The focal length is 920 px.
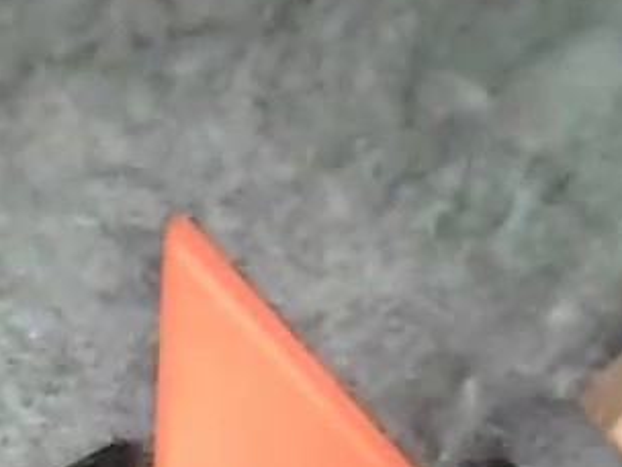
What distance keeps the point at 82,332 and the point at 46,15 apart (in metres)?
0.04

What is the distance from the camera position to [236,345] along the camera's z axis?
11.0 centimetres

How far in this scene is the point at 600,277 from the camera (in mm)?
112

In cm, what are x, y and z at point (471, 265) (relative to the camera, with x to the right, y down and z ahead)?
(1.9, 0.4, 11.1)

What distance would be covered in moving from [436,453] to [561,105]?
46 millimetres

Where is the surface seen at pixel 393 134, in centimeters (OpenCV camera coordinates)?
(0.9, -1.1, 10.4)

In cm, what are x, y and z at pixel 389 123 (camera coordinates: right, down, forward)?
(0.8, -1.2, 10.4)

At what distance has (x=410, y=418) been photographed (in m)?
0.12

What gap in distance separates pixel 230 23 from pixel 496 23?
0.090ft

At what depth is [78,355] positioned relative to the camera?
0.371 ft

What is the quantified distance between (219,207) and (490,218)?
0.03 metres

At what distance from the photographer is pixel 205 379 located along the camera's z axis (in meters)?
0.11

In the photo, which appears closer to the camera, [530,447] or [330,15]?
[330,15]

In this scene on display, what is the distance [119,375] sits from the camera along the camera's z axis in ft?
0.38

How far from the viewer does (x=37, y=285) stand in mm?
109

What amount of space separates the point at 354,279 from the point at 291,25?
30 mm

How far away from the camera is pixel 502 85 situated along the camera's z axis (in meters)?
0.10

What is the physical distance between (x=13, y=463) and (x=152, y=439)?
0.02 m

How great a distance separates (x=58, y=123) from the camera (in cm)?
10.2
